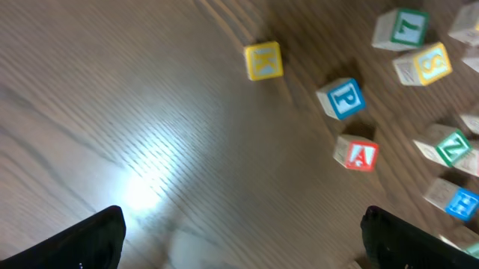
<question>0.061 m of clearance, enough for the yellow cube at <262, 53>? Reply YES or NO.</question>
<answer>YES.</answer>
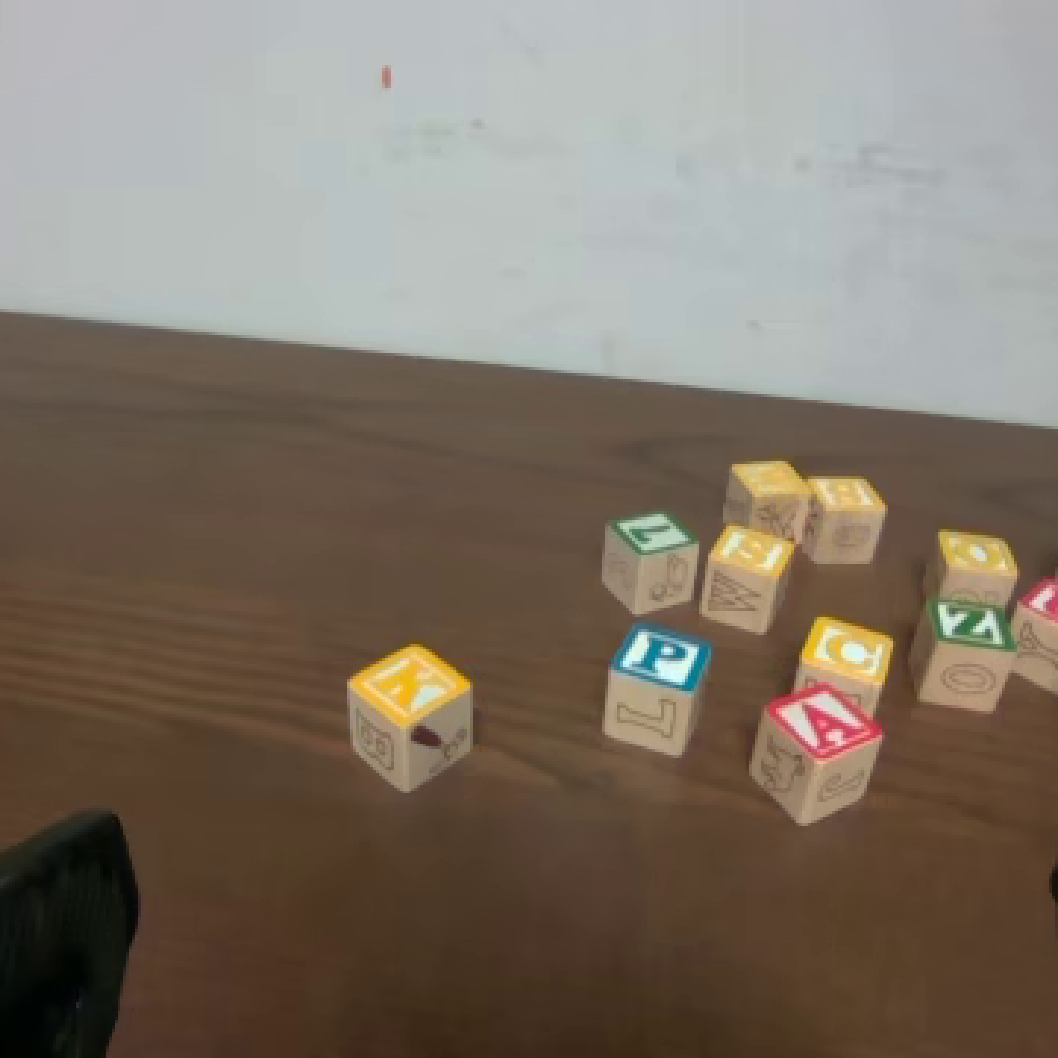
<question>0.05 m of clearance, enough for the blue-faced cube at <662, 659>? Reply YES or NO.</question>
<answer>YES.</answer>
